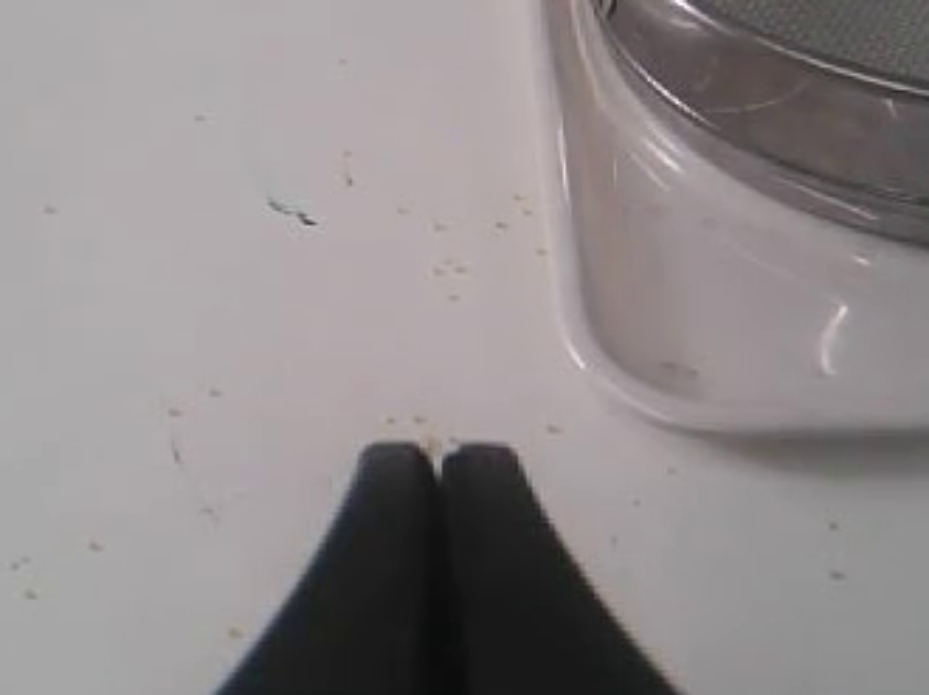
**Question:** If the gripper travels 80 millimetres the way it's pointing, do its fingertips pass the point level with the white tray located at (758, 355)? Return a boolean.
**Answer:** false

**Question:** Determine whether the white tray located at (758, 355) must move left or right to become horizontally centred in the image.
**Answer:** left

